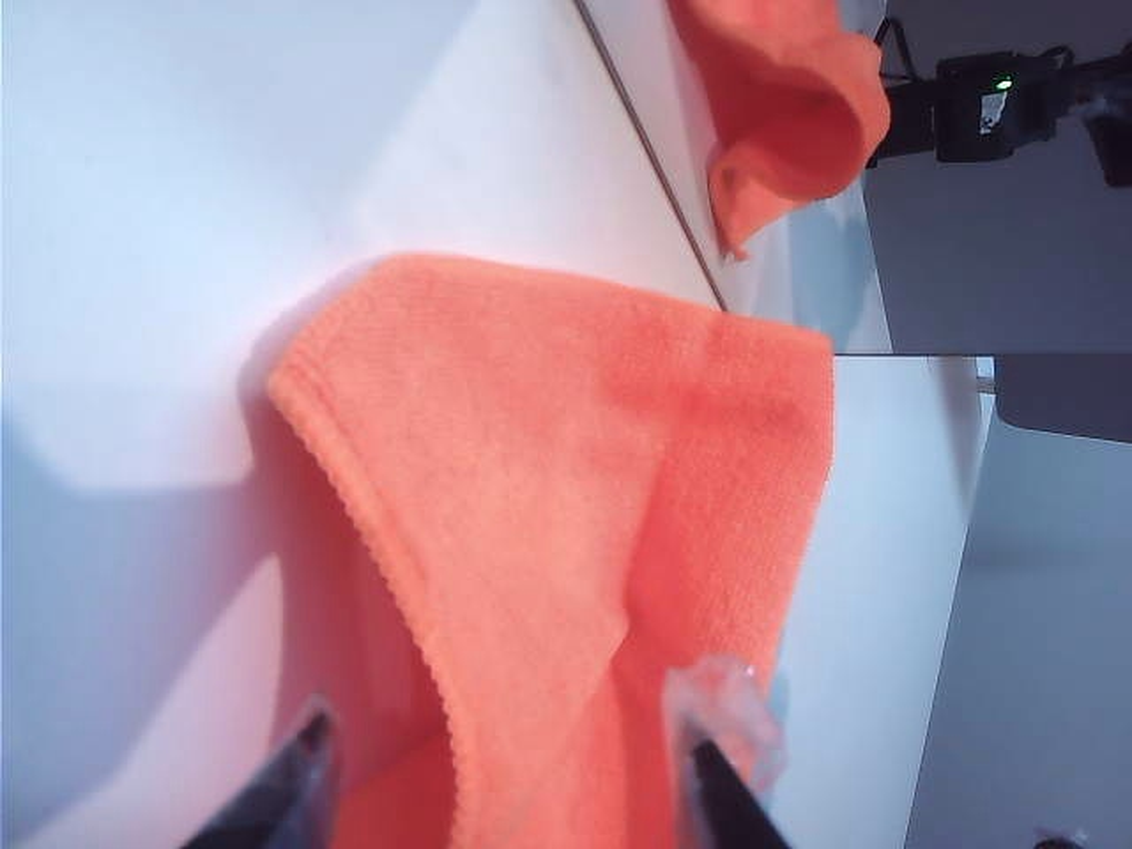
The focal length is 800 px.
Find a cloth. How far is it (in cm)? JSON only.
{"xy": [791, 80], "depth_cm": 29.2}
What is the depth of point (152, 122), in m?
0.13
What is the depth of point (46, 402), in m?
0.12
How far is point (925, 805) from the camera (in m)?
1.20
